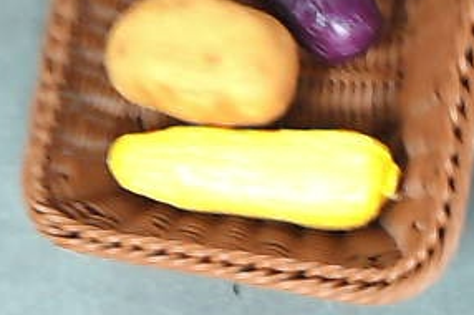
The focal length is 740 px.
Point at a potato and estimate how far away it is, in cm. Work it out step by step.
Pixel: (193, 55)
Edges: (113, 25), (294, 92)
Size in the image = √((294 − 113)² + (92 − 25)²) = 193 px
Actual size ≈ 8.6 cm
Distance from the camera = focal length × actual size / size in the image = 740 × 8.6 / 193 = 33.0 cm
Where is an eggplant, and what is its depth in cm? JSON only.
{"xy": [325, 5], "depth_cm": 32.1}
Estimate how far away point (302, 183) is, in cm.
31.7
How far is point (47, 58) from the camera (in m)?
0.340
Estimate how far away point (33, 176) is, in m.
0.336
